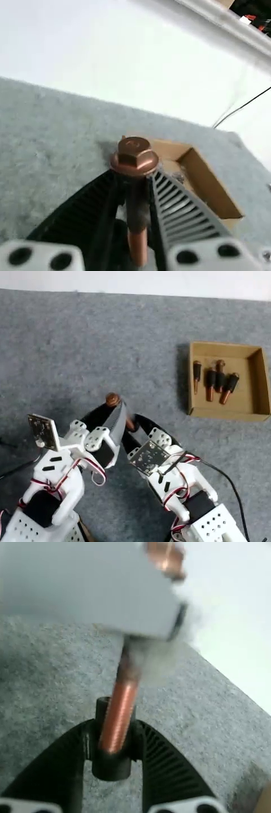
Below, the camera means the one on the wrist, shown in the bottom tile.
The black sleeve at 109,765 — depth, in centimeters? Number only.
11.7
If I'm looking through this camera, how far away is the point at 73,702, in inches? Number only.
9.9
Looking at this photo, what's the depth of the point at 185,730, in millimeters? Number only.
303
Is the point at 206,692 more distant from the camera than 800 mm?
no
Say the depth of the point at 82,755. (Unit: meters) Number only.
0.102
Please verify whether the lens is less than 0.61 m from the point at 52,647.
yes
